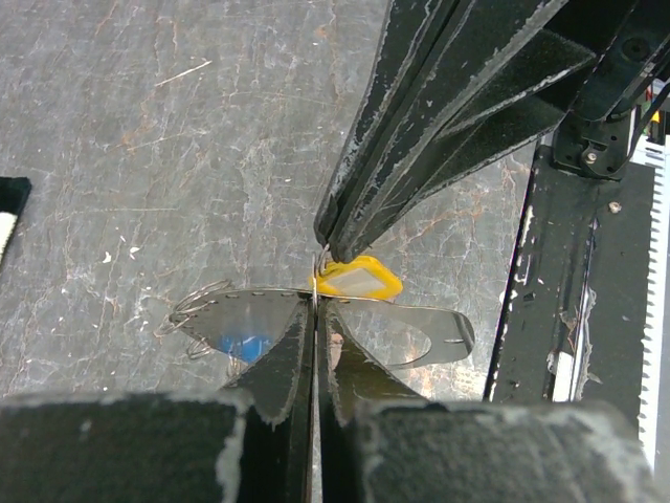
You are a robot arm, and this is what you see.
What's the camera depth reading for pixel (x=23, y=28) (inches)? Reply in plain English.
Somewhere near 20.9 inches.
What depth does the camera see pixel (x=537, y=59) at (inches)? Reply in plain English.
The depth is 4.4 inches.
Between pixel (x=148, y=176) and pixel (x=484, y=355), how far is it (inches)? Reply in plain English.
Just about 14.0 inches.
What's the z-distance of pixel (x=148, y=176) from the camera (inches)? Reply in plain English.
It's about 17.5 inches away.
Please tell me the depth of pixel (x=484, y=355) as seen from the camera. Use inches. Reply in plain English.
14.9 inches.
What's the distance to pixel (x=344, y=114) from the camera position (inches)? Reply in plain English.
Around 19.0 inches.
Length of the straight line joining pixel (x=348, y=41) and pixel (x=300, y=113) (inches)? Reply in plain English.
Around 4.7 inches, point to point.
